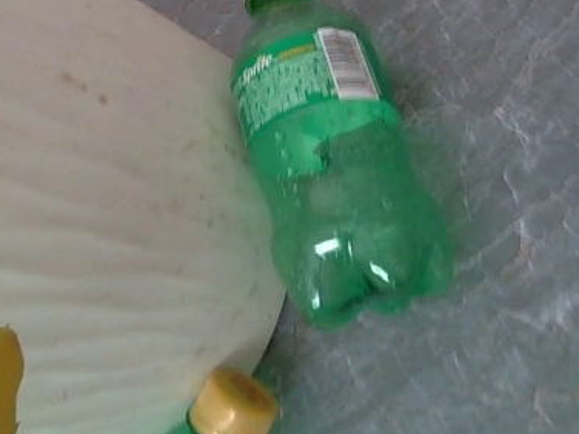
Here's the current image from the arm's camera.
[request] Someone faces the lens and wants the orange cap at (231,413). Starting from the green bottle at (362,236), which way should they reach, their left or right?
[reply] right
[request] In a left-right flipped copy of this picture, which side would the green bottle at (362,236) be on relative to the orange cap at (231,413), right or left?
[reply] left
